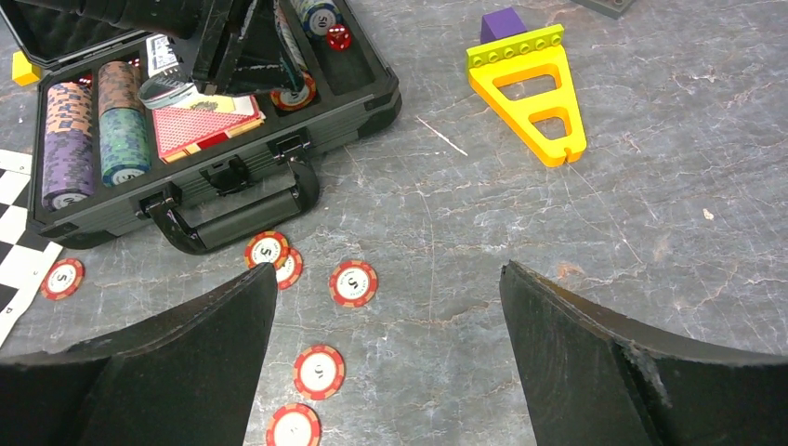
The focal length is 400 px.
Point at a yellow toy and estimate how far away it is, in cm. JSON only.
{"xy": [520, 58], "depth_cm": 39.5}
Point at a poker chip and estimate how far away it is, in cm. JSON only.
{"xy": [354, 276], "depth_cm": 33.3}
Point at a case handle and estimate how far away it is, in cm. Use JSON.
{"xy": [288, 203], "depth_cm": 34.9}
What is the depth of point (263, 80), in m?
0.30
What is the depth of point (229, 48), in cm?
25.1
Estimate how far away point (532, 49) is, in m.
0.39
